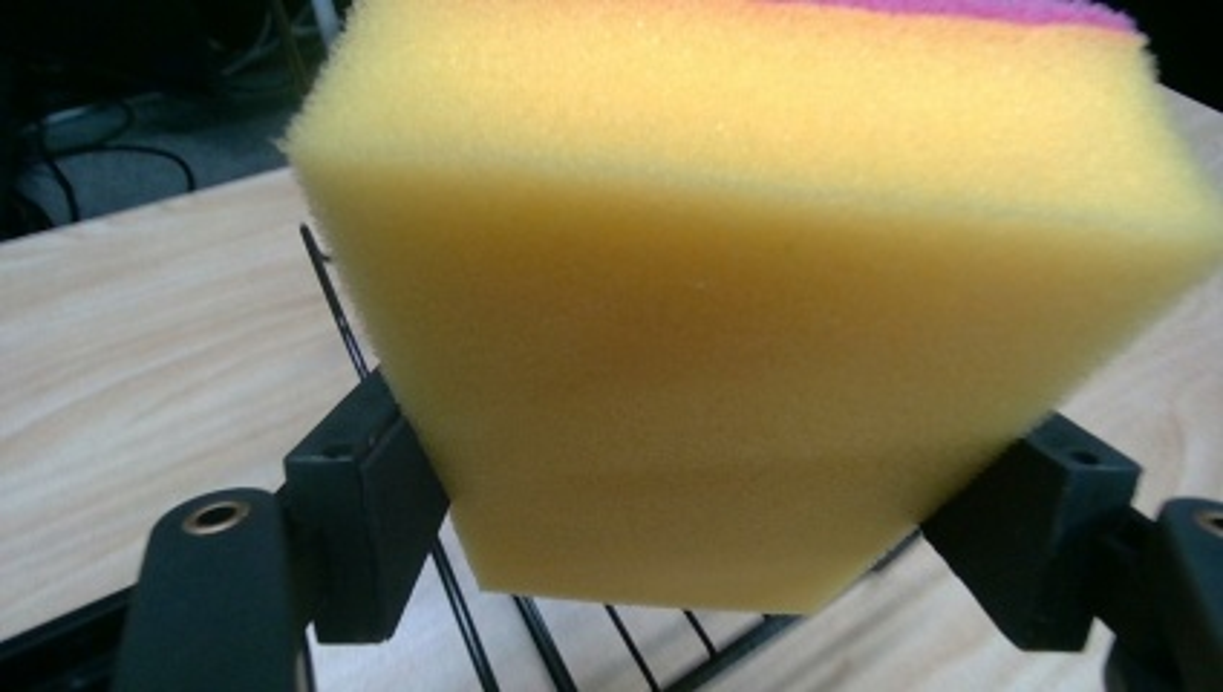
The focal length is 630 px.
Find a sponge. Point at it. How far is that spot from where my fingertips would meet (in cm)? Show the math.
Where the fingertips would meet: pixel (665, 388), depth ~ 11.4 cm
Sponge: pixel (751, 333), depth ~ 4.8 cm
Forward = object depth - fingertip depth = 4.8 - 11.4 = -6.6 cm
Right of the fingertips ~ 0.1 cm
Down from the fingertips ~ -0.8 cm
Distance = sqrt(forward**2 + right**2 + down**2) = sqrt((-6.6)**2 + 0.1**2 + (-0.8)**2) = 6.6 cm
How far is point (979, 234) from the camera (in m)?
0.038
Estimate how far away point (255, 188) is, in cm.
31.8
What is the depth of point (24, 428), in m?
0.228
